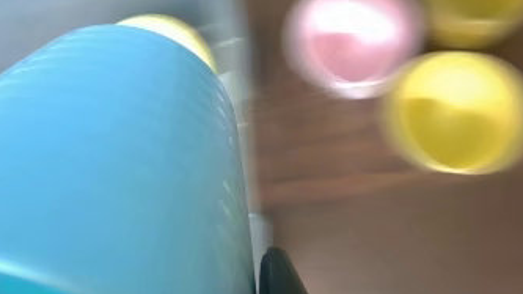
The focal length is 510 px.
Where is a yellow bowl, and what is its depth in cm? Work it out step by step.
Position in the image: (462, 112)
Endpoints: (460, 52), (460, 172)
Size in the image = 172 − 52 = 120 px
Actual size ≈ 7.4 cm
Distance from the camera = focal length × actual size ÷ size in the image = 510 × 7.4 ÷ 120 = 31.4 cm
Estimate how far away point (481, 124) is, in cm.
31.7
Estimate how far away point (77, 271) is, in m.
0.07
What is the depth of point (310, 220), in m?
0.40
